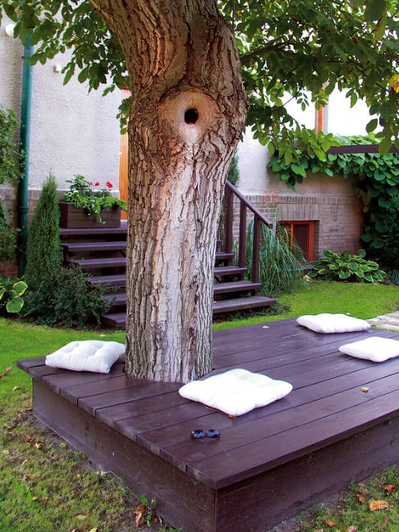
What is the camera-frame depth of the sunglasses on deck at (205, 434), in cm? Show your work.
Edges: (190, 434), (220, 434)
Physical span across the view ≈ 12.1 cm
Apparent span = 220 - 190 = 30 px
Focal length ≈ 560 px
Distance from the camera = focal length · physical span / apparent span = 560 · 12.1 / 30 = 225.9 cm
